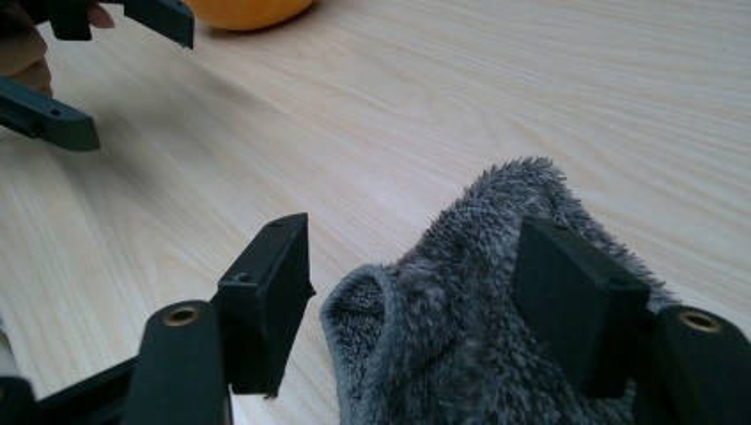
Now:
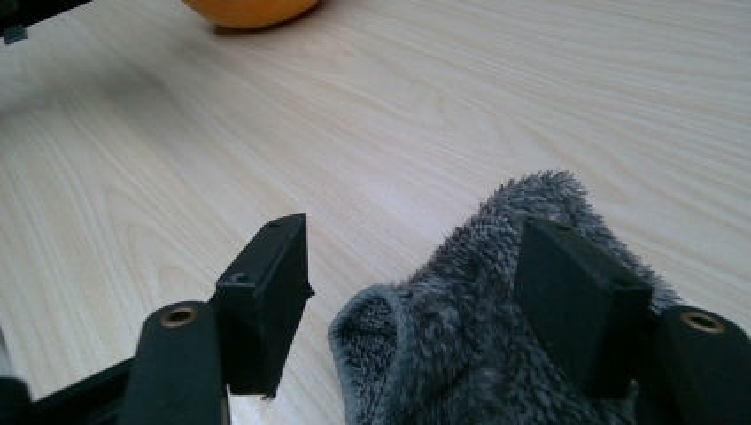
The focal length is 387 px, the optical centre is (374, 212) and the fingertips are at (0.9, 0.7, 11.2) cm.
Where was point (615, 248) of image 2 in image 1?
[592, 229]
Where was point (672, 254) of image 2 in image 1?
[647, 236]
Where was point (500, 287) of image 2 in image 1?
[482, 264]
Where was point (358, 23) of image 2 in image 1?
[350, 25]
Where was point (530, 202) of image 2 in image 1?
[511, 186]
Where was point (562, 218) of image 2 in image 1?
[541, 201]
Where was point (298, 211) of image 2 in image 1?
[295, 207]
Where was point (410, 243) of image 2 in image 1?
[399, 230]
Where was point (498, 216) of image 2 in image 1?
[480, 199]
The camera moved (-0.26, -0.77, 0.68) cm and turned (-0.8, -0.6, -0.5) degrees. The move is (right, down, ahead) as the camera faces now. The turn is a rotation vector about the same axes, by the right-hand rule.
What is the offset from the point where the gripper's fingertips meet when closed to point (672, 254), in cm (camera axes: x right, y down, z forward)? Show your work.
Same point in image 1: (647, 236)
Lens distortion: small
Without the rotation = (647, 236) rotated by (0.8, 0.6, 0.5) degrees = (653, 233)
Parallax in y = 233 - 254 = -21 px
Pixels from centre = 233 - 212 = 21 px
Depth = (focal length * move down - pixels from centre * move ahead) / parallax = (387 * (-0.77) - 21 * 0.68) / (-21) = (-297.99 - 14.28) / (-21) = -312.27 / (-21) = 14.9 cm
Right of the camera = (x - centre x) * depth / focal length = (672 - 374) * 14.9 / 387 = 11.5 cm
Down from the camera = (y - centre y) * depth / focal length = (254 - 212) * 14.9 / 387 = 1.6 cm
From the fingertips = (right, down, depth) - fingertips = (11.5, 1.6, 14.9) - (0.9, 0.7, 11.2) = (10.6, 0.9, 3.7) cm
Is that point where the fingertips would close? no
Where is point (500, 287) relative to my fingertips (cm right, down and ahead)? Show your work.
Same point in image 1: (482, 264)
Lens distortion: small
Without the rotation = (482, 264) rotated by (0.8, 0.6, 0.5) degrees = (486, 260)
Parallax in y = 260 - 287 = -27 px
Pixels from centre = 260 - 212 = 48 px
Depth = (focal length * move down - pixels from centre * move ahead) / parallax = (387 * (-0.77) - 48 * 0.68) / (-27) = (-297.99 - 32.64) / (-27) = -330.63 / (-27) = 12.2 cm
Right of the camera = (x - centre x) * depth / focal length = (500 - 374) * 12.2 / 387 = 4.0 cm
Down from the camera = (y - centre y) * depth / focal length = (287 - 212) * 12.2 / 387 = 2.4 cm
From the fingertips = (right, down, depth) - fingertips = (4.0, 2.4, 12.2) - (0.9, 0.7, 11.2) = (3.1, 1.7, 1.0) cm
Is that point where the fingertips would close? no
